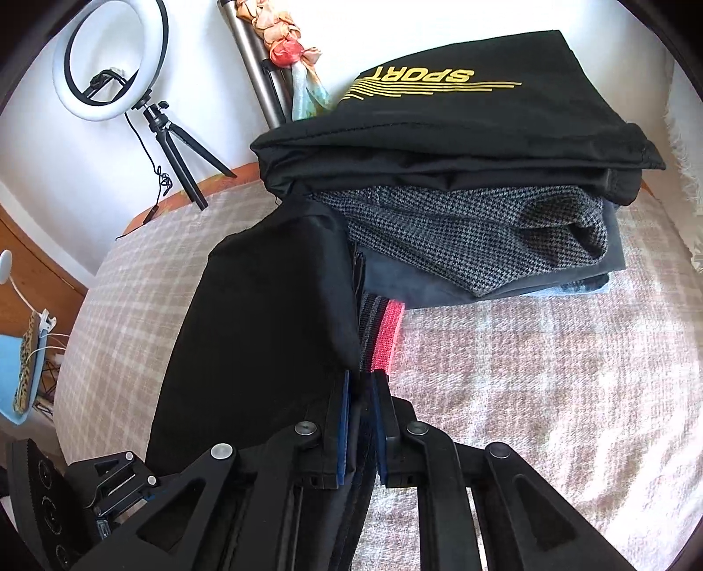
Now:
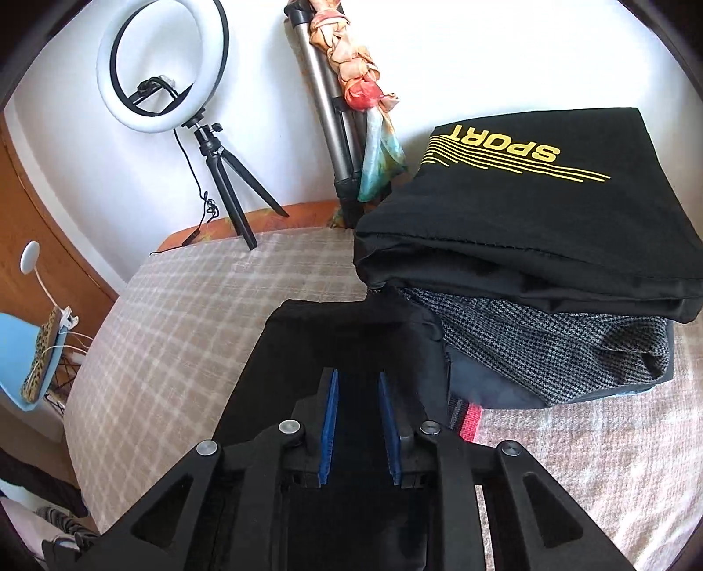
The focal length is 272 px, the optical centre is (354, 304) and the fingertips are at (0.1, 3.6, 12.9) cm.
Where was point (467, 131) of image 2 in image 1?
[387, 70]
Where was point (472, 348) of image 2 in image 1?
[384, 244]
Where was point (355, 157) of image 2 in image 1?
[287, 110]
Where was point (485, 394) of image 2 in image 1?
[409, 293]
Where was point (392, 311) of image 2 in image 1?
[291, 210]
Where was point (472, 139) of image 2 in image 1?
[391, 76]
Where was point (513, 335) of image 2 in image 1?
[422, 225]
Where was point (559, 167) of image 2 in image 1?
[470, 84]
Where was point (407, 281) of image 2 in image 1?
[306, 183]
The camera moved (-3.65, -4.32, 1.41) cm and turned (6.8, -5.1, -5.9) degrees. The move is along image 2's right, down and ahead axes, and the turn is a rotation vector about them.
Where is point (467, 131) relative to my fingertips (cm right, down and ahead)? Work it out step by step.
Match in image 1: (387, 70)
Lens distortion: too large to triangulate
Estimated depth ≈ 22.4 cm
Right of the camera ≈ 11.9 cm
Down from the camera ≈ -18.3 cm
From the fingertips = (right, down, depth) - fingertips = (11.9, -18.3, 22.4) - (0.1, 3.6, 12.9) = (11.8, -21.9, 9.5) cm
If I closed now, would that point be between the fingertips? no
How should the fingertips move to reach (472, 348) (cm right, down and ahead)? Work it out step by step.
Match in image 1: (384, 244)
Lens distortion: too large to triangulate
Estimated depth ≈ 15.8 cm
Right of the camera ≈ 7.4 cm
Down from the camera ≈ 2.8 cm
From the fingertips = (right, down, depth) - fingertips = (7.4, 2.8, 15.8) - (0.1, 3.6, 12.9) = (7.3, -0.8, 2.9) cm
If I closed now, would that point be between the fingertips? no
